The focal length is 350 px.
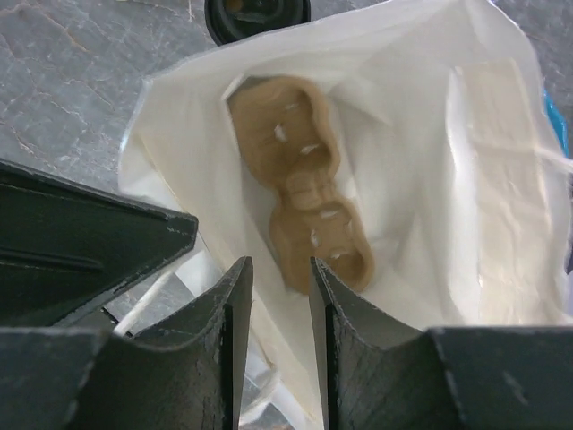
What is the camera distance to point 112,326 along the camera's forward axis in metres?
0.391

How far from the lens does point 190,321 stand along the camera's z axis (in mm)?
82

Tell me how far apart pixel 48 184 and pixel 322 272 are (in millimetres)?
90

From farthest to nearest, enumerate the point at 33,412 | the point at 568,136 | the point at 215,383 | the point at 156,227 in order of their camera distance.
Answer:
the point at 568,136
the point at 156,227
the point at 215,383
the point at 33,412

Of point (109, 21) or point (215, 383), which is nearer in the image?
point (215, 383)

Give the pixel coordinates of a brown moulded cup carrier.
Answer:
(304,215)

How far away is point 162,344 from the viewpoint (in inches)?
2.55

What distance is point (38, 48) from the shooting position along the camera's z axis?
14.67 inches

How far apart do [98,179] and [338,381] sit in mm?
384

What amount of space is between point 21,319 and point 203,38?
1.229 feet

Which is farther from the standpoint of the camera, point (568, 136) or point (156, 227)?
point (568, 136)

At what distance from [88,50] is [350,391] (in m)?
0.442

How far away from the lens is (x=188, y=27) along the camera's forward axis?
0.391m

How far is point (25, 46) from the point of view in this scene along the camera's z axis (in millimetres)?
371

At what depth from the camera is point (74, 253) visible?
10.7cm

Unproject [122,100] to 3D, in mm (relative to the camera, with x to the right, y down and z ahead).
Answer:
(-180, -127, 385)

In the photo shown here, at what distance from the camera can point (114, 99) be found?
0.384m

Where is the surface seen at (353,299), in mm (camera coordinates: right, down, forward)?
(19, 23, 97)
